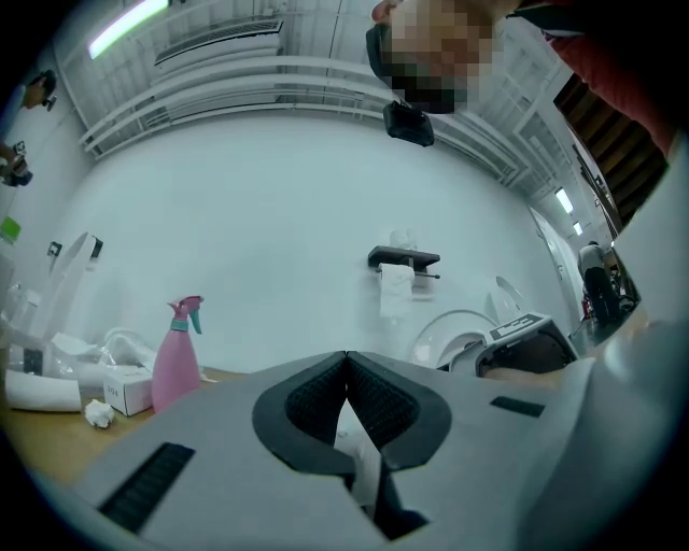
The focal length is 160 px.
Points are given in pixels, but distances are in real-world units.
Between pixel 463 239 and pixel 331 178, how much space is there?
888mm

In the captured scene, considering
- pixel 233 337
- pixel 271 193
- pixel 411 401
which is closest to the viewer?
pixel 411 401

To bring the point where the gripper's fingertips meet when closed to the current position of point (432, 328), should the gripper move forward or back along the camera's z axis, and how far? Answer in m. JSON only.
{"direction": "forward", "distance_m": 0.176}

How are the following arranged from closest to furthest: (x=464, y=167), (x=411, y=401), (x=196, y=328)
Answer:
1. (x=411, y=401)
2. (x=196, y=328)
3. (x=464, y=167)

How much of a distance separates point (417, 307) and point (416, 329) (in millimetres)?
95

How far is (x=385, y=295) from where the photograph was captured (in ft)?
1.68

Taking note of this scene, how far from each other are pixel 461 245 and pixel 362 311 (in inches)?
29.79

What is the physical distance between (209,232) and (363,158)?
41.36 inches

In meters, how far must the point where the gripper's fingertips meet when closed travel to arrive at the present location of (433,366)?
0.24

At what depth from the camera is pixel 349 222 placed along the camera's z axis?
0.74 m

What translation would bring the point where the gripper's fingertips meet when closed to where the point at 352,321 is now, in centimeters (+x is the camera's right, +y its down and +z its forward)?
(2.6, 11.4, 45.5)

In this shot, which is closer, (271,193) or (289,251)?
(289,251)

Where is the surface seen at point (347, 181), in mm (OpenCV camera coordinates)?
(24, -536, 856)

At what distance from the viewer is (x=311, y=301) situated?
0.56 meters

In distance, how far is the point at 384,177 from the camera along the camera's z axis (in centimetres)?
94.9

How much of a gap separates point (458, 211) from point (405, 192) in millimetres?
443

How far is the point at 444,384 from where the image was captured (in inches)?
2.40

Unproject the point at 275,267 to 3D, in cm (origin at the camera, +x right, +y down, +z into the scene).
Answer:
(-25.6, -2.7, 58.6)

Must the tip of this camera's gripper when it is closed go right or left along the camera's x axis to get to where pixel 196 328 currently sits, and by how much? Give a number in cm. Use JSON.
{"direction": "left", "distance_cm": 29.8}

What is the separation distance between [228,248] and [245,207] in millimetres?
229

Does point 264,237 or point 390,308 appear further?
point 264,237

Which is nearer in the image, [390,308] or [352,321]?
[390,308]

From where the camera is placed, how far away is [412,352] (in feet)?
0.85

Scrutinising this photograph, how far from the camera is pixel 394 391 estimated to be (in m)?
0.07

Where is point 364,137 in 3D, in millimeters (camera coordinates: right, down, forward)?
(188, -1209, 1167)

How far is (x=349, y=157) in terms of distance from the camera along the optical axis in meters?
0.97

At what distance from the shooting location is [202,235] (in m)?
0.57
